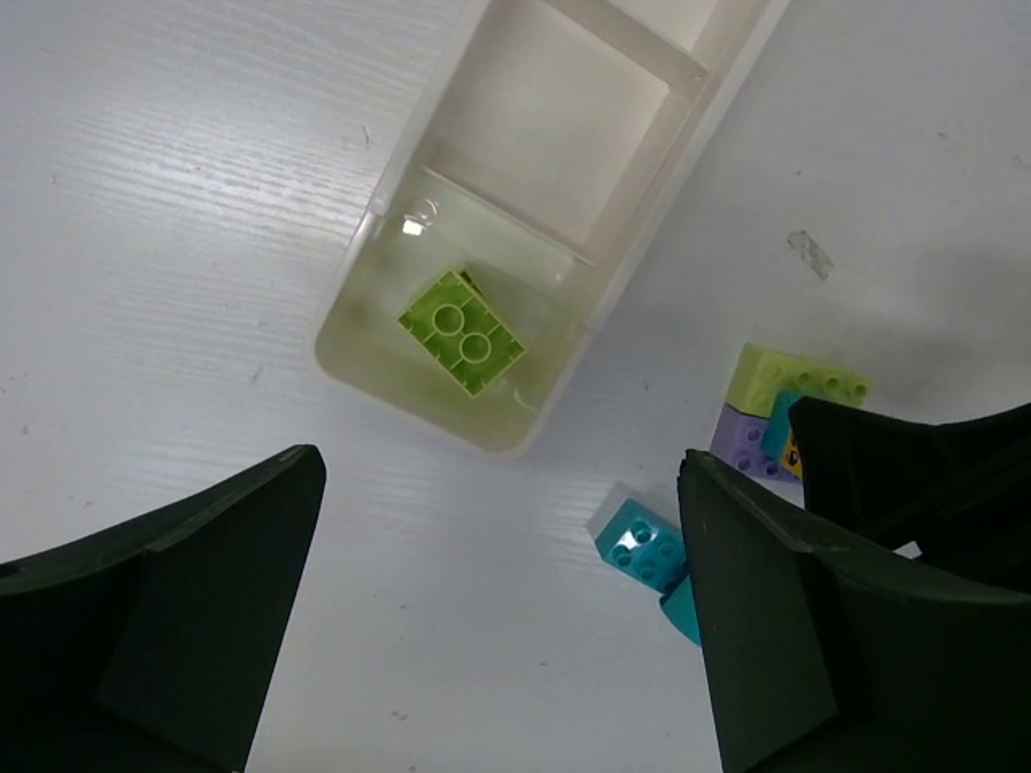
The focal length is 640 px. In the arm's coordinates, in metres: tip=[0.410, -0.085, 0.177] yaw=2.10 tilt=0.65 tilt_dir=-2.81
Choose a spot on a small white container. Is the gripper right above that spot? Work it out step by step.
Small white container: pixel (564, 121)
Going straight down, the gripper lands at: (461, 363)
Offset right in the image ≈ 0.050 m
Offset up in the image ≈ 0.102 m
Image right, in the arm's axes = (cos(yaw), sin(yaw)) = (cos(2.10), sin(2.10)) = (-0.505, 0.863)
Image up, in the arm's axes = (-sin(yaw), cos(yaw)) = (-0.863, -0.505)
Move = offset right × image right + offset up × image up = 0.050 × (-0.505, 0.863) + 0.102 × (-0.863, -0.505) = (-0.113, -0.008) m
New position = tip + move = (0.410, -0.085) + (-0.113, -0.008) = (0.297, -0.093) m
Length of the move = √((-0.113)² + (-0.008)²) = 0.113 m
Lined up (within 0.02 m)? 0.113 ≥ 0.02, so no
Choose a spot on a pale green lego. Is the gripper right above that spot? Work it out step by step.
Pale green lego: pixel (448, 318)
Going straight down, the gripper lands at: (461, 363)
Offset right in the image ≈ -0.005 m
Offset up in the image ≈ 0.019 m
Image right, in the arm's axes = (cos(yaw), sin(yaw)) = (cos(2.10), sin(2.10)) = (-0.505, 0.863)
Image up, in the arm's axes = (-sin(yaw), cos(yaw)) = (-0.863, -0.505)
Move = offset right × image right + offset up × image up = -0.005 × (-0.505, 0.863) + 0.019 × (-0.863, -0.505) = (-0.014, -0.014) m
New position = tip + move = (0.410, -0.085) + (-0.014, -0.014) = (0.396, -0.099) m
Length of the move = √((-0.014)² + (-0.014)²) = 0.01980 m
Lined up (within 0.02 m)? 0.01980 < 0.02, so yes
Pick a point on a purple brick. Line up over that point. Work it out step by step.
Purple brick: pixel (738, 434)
Going straight down, the gripper lands at: (461, 363)
Offset right in the image ≈ 0.141 m
Offset up in the image ≈ -0.046 m
Image right, in the arm's axes = (cos(yaw), sin(yaw)) = (cos(2.10), sin(2.10)) = (-0.505, 0.863)
Image up, in the arm's axes = (-sin(yaw), cos(yaw)) = (-0.863, -0.505)
Move = offset right × image right + offset up × image up = 0.141 × (-0.505, 0.863) + (-0.046) × (-0.863, -0.505) = (-0.032, 0.145) m
New position = tip + move = (0.410, -0.085) + (-0.032, 0.145) = (0.378, 0.060) m
Length of the move = √((-0.032)² + 0.145²) = 0.148 m
Lined up before moving (within 0.02 m)? 0.148 ≥ 0.02, so no
